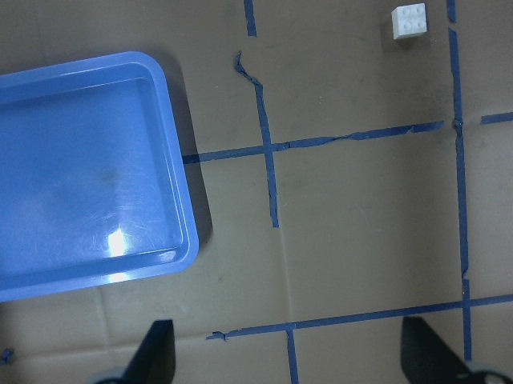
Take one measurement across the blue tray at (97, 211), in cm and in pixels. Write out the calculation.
Real size: about 26.4 cm
Edge pixels: (64, 64), (101, 284)
Size in pixels = sqrt((101 - 64)^2 + (284 - 64)^2) = 223 px
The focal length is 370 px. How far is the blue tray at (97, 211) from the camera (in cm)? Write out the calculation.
Distance from the camera = focal length * real size / size in pixels = 370 * 26.4 / 223 = 43.8 cm
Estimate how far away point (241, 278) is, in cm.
49.1
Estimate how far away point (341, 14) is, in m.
0.441
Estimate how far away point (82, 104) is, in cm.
45.7
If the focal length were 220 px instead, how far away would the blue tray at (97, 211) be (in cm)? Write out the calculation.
Distance from the camera = focal length * real size / size in pixels = 220 * 26.4 / 223 = 26.0 cm
